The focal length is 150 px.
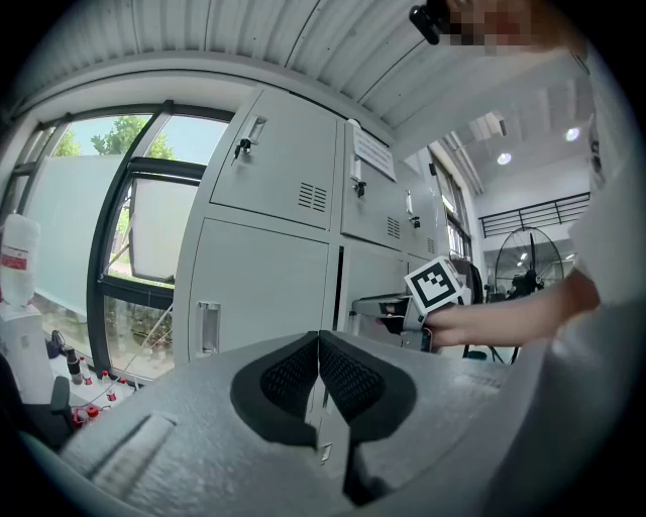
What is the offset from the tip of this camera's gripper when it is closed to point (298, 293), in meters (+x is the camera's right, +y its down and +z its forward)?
(-0.054, 0.021, 0.192)

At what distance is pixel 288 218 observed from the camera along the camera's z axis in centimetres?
30.9

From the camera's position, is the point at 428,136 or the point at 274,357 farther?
the point at 428,136

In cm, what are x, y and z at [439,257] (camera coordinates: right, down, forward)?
(17.9, 0.2, 19.7)

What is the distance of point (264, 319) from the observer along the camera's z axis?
0.870 ft

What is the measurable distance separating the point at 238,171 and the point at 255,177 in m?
0.04

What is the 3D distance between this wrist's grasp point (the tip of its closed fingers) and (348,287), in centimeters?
25.8

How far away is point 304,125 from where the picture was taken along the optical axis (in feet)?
1.17

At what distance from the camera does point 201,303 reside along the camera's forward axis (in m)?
0.21

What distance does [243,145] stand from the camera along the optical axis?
0.834 ft

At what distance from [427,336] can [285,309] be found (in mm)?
259

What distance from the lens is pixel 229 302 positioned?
0.24 m

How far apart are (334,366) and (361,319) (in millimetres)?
315

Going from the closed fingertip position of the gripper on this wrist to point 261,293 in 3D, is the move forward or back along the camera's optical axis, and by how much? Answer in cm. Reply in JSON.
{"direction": "forward", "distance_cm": 15.9}

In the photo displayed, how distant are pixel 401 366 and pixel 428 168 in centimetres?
280.1

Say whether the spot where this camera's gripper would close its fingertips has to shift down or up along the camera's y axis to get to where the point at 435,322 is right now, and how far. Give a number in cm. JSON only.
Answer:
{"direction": "down", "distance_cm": 4.8}

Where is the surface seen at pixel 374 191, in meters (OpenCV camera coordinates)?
(0.169, -0.205, 0.441)

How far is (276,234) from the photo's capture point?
0.29 m

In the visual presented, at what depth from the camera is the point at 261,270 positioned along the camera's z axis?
0.27 meters

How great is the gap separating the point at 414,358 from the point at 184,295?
0.31 m

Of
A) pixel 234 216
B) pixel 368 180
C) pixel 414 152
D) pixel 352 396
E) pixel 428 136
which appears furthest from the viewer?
pixel 414 152

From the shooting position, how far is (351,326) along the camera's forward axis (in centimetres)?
35.2

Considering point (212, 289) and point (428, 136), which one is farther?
point (428, 136)

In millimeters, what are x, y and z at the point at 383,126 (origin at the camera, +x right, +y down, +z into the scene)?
(618, -1298, 1186)

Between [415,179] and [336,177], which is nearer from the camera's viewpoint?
[336,177]

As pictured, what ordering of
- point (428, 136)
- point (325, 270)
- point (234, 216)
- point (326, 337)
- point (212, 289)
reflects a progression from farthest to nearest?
point (428, 136) → point (325, 270) → point (234, 216) → point (212, 289) → point (326, 337)

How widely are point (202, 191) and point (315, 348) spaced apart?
320 millimetres
